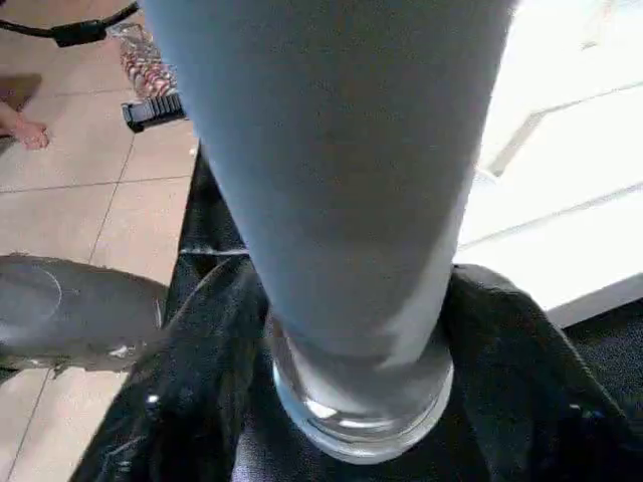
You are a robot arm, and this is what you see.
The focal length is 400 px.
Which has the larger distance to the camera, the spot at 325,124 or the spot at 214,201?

the spot at 214,201

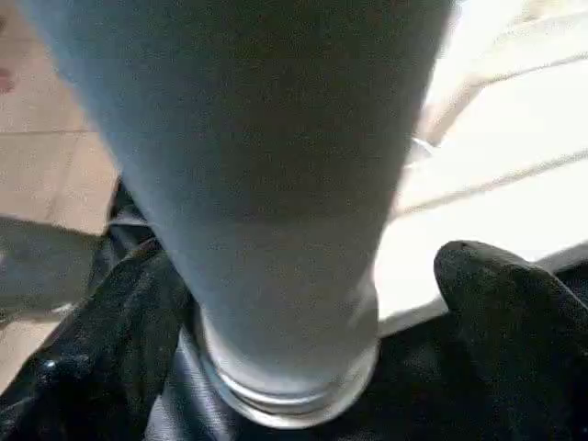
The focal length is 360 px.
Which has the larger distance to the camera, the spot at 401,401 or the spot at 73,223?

the spot at 73,223

